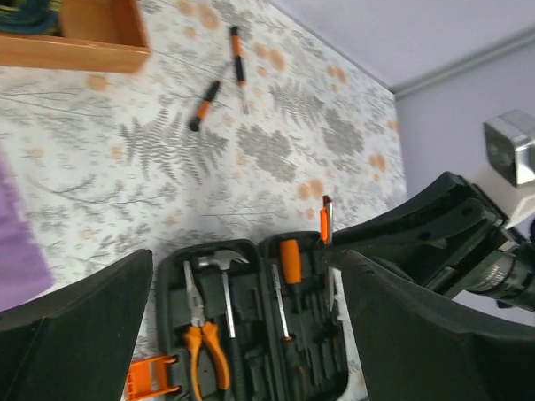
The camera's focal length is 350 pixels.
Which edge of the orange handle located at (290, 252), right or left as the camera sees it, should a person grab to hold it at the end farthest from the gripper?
Right.
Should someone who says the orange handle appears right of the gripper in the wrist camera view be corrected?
No.
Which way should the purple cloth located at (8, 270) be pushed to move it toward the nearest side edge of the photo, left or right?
Left.
